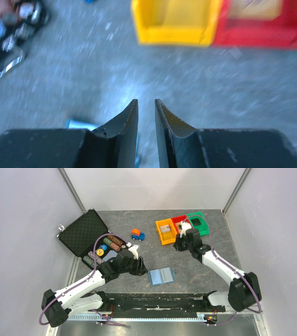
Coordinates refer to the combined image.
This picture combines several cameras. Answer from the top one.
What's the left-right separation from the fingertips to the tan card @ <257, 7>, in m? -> 0.181 meters right
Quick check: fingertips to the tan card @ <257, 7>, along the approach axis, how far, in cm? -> roughly 17.2 centimeters
